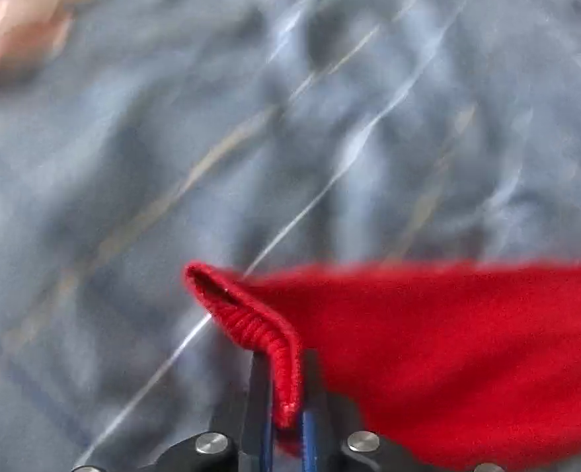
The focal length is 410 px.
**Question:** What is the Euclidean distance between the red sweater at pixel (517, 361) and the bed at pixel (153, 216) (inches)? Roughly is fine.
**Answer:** about 6 inches

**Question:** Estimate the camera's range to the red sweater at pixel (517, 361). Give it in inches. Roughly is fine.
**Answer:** about 6 inches

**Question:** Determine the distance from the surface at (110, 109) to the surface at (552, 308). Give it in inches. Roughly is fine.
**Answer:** about 9 inches

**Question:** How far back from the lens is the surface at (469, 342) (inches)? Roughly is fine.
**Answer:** about 6 inches

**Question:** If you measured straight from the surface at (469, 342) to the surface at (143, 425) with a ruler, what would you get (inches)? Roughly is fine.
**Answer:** about 5 inches

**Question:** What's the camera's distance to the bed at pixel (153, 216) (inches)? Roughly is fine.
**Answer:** about 6 inches

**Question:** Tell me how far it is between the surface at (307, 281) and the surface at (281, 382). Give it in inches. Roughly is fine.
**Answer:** about 2 inches

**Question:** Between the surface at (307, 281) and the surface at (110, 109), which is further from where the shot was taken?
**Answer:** the surface at (110, 109)

